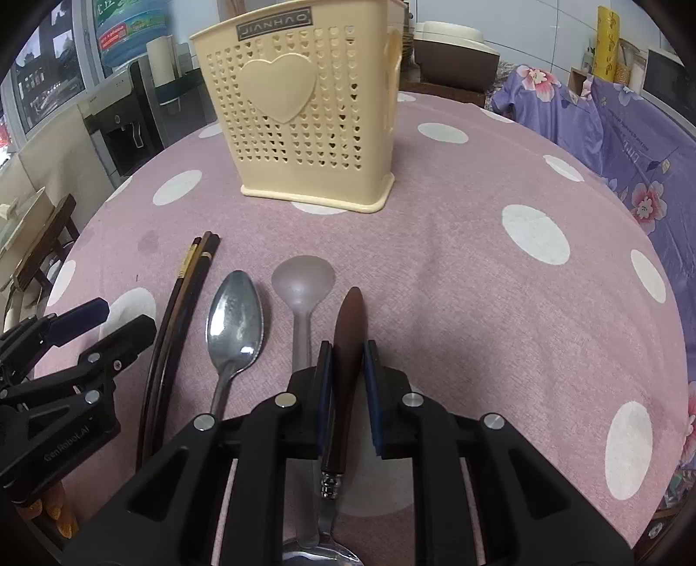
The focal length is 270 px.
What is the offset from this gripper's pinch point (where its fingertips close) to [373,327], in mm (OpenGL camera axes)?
(13, 12, -11)

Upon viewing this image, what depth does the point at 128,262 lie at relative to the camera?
18.7 centimetres

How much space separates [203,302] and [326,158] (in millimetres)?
128

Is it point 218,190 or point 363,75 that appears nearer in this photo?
point 363,75

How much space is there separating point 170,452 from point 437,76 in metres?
0.793

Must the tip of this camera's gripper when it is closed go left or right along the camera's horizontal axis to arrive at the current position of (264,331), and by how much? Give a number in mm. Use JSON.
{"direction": "left", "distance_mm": 47}

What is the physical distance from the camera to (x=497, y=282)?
0.153 meters

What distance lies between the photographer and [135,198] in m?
0.262

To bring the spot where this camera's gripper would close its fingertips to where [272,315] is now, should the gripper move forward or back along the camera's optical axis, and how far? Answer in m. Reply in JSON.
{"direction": "forward", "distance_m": 0.019}

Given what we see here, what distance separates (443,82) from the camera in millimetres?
523

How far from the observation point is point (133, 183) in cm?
29.4

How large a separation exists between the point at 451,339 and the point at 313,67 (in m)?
0.172

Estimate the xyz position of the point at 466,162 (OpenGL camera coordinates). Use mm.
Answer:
(128, 128, -247)

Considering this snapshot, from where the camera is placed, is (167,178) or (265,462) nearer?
(265,462)

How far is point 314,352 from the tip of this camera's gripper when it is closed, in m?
0.018

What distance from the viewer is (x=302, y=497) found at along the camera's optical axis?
0.089 metres

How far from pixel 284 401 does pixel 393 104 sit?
188mm

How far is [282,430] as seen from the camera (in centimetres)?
6.7

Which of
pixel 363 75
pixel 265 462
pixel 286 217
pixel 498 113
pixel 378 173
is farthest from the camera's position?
pixel 498 113

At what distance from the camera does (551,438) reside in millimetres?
91

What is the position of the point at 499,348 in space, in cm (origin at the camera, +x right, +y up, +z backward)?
(8.3, -3.7, -12.7)

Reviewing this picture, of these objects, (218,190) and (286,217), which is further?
(218,190)

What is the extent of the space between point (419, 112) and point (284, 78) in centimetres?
30.3

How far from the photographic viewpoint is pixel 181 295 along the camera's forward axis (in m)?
0.153

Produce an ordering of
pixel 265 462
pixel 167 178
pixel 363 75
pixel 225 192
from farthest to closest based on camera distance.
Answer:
pixel 167 178, pixel 225 192, pixel 363 75, pixel 265 462

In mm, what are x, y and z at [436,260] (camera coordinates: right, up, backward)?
(57, 14, -166)

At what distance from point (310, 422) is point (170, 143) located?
992 mm
